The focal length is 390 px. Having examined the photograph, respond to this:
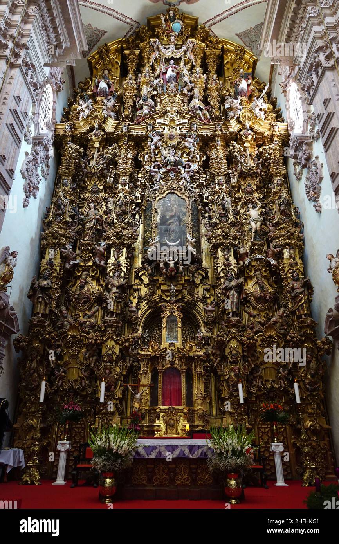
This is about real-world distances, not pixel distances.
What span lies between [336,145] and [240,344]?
6.27 meters

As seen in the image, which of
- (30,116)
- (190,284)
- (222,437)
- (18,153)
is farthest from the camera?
(190,284)

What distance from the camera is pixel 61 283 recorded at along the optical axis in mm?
12922

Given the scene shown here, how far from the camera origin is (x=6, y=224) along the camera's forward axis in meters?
10.3

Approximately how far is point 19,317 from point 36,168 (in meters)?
4.83

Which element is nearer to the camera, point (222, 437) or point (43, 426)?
point (222, 437)

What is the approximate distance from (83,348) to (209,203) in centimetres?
708

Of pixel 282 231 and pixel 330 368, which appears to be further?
pixel 282 231

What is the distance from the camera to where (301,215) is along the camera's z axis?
1374 cm

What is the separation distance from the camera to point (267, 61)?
17.0m

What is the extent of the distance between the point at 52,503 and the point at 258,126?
1420 cm

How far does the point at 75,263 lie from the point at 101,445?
7701 mm

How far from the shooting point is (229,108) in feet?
53.0

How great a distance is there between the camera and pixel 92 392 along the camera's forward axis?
11.8 meters

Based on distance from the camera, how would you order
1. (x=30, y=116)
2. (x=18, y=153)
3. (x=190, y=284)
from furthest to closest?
1. (x=190, y=284)
2. (x=30, y=116)
3. (x=18, y=153)

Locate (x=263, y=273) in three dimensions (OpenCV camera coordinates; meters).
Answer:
(3.24, 0.06, 13.30)

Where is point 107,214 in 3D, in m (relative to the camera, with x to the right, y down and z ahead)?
(-2.33, -2.14, 14.44)

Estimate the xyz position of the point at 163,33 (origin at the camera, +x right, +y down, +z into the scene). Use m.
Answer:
(-0.30, -10.92, 17.69)

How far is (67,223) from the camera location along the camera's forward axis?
13.6 meters

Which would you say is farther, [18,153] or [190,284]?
[190,284]

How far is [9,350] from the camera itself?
10.9 meters

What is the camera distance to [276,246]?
13.3m

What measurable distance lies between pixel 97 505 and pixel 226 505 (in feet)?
6.86
